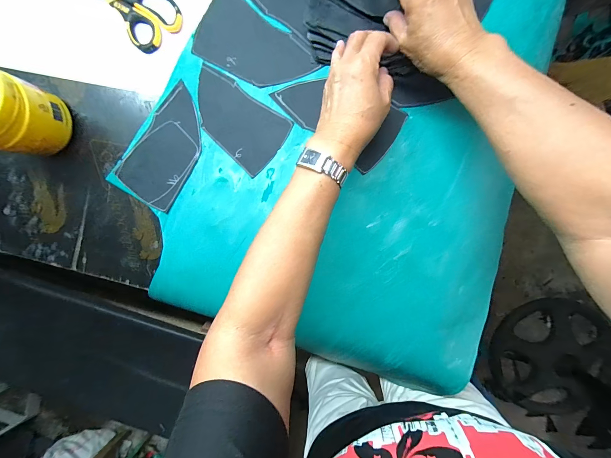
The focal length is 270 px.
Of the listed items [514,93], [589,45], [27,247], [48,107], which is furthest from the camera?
[589,45]

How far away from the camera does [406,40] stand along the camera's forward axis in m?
0.287

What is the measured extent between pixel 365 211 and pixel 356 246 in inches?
2.07

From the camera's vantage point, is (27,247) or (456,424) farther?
(27,247)

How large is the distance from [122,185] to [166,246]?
0.365 ft

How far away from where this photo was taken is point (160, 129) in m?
0.383

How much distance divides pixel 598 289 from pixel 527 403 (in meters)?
1.316

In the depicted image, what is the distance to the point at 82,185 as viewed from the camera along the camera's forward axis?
407 millimetres

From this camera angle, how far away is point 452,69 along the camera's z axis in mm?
272

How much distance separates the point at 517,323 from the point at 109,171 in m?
1.406

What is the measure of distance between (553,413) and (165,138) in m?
1.604

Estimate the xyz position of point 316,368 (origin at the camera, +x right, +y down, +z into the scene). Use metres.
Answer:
(0.029, 0.385, 0.740)

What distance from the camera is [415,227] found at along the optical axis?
375mm

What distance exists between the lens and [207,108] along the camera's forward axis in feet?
1.247

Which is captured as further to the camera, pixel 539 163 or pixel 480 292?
pixel 480 292

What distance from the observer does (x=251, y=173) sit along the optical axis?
389 millimetres

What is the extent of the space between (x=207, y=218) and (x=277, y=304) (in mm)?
209

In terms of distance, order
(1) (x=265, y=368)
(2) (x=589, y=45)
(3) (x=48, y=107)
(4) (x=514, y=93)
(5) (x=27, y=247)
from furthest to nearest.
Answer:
(2) (x=589, y=45), (5) (x=27, y=247), (3) (x=48, y=107), (4) (x=514, y=93), (1) (x=265, y=368)

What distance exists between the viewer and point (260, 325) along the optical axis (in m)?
0.231

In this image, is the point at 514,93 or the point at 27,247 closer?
the point at 514,93

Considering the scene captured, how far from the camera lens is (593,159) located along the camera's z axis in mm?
209

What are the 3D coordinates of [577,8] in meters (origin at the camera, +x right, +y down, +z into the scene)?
(0.973, -0.790, 0.960)

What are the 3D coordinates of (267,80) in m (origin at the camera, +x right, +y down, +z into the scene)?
(-0.054, -0.211, 0.379)
